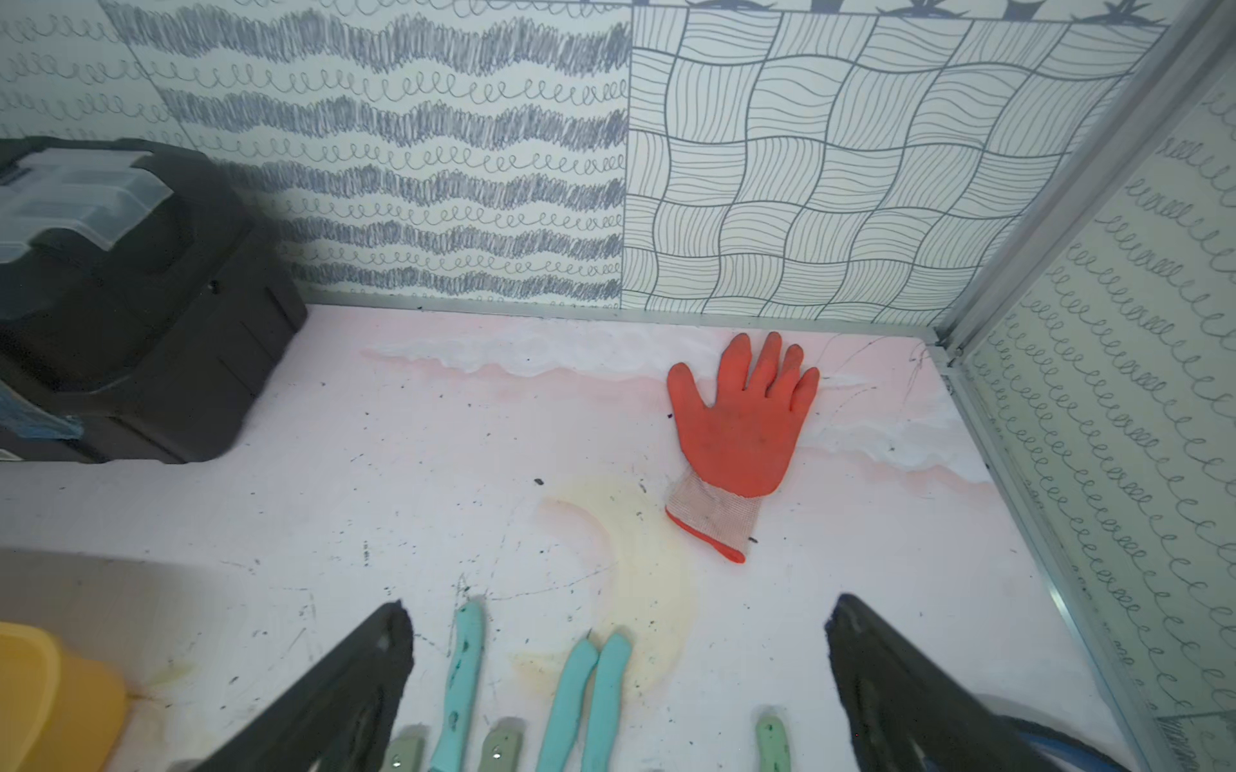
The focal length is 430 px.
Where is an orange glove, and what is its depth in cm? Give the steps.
Pixel: (740, 435)
Endpoints: (674, 415), (789, 460)
Apparent size = √((789 − 674)² + (460 − 415)²) = 123 px
Real size ≈ 10.5 cm
Distance from the camera = focal length × real size ÷ apparent size = 430 × 10.5 ÷ 123 = 36.7 cm
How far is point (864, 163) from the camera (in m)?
0.391
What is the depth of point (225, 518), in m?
0.349
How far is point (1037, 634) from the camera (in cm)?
30.8
